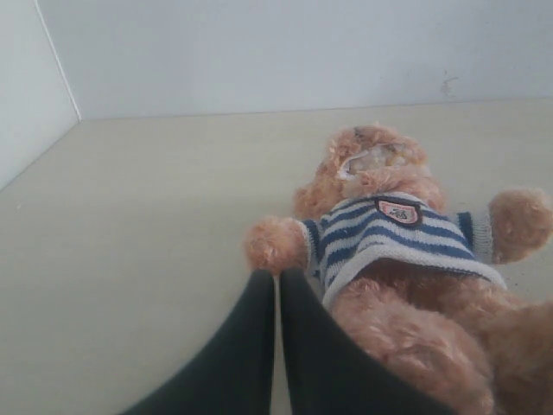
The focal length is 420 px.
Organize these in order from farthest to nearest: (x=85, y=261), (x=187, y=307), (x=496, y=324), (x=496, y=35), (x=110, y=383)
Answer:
(x=496, y=35) → (x=85, y=261) → (x=187, y=307) → (x=110, y=383) → (x=496, y=324)

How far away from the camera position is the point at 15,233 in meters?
0.485

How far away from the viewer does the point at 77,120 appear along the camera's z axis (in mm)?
742

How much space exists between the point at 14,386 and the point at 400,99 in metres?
0.594

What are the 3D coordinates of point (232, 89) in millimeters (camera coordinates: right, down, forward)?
(-69, -159, 686)

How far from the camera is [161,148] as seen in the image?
2.076 ft

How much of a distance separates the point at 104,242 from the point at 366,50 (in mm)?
443

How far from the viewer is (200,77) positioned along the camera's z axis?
2.231 ft

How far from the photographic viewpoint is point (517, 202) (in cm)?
30.9

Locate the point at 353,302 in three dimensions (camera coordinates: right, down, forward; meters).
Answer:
(0.045, 0.065, 0.243)

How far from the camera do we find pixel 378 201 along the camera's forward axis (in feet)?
1.031

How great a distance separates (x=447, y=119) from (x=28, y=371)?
22.51 inches

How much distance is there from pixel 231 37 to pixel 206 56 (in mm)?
51

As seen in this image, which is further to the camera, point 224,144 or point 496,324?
point 224,144

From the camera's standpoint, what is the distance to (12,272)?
1.402 feet

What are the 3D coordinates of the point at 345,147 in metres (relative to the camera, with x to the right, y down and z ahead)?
(0.062, -0.036, 0.376)

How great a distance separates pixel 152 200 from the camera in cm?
51.5

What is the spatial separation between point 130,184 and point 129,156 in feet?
0.271

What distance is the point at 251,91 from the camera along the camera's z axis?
0.684 m

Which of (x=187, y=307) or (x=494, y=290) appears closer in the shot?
(x=494, y=290)

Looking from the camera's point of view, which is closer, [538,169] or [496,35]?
[538,169]

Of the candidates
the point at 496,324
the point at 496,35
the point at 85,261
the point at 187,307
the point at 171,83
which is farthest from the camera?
the point at 171,83

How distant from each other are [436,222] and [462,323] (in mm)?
77
